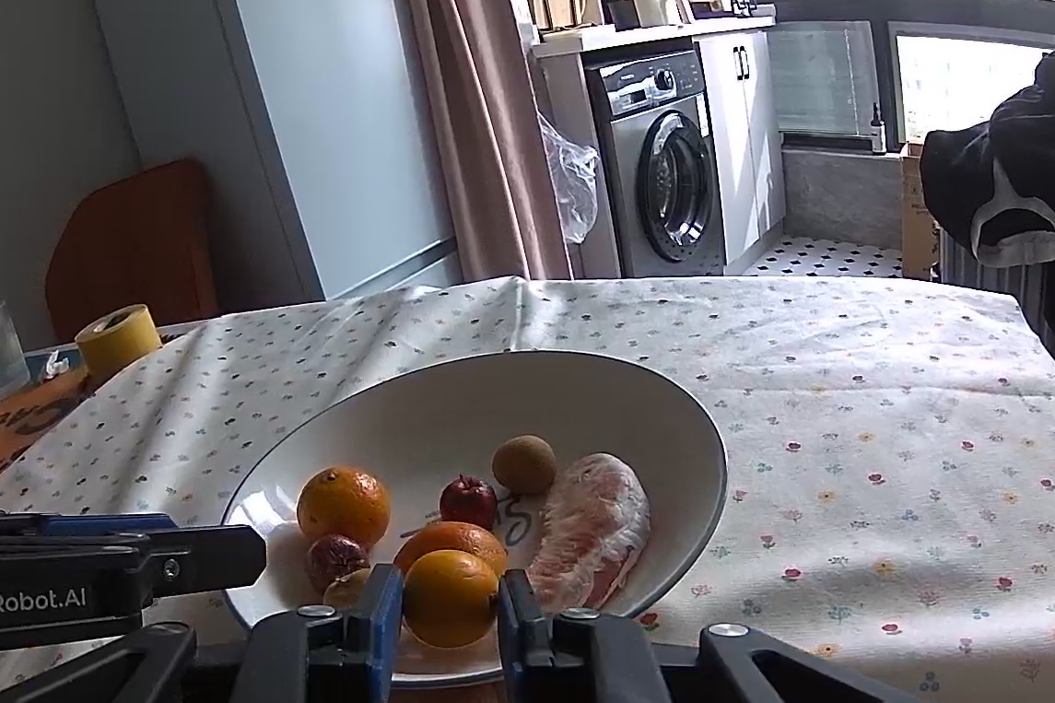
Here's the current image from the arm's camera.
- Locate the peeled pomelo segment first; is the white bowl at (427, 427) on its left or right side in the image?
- Left
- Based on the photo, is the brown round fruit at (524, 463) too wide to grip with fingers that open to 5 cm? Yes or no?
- No
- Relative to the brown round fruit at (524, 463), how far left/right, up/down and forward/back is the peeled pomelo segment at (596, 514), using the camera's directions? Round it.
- Right by 2 cm / down by 2 cm / back by 5 cm
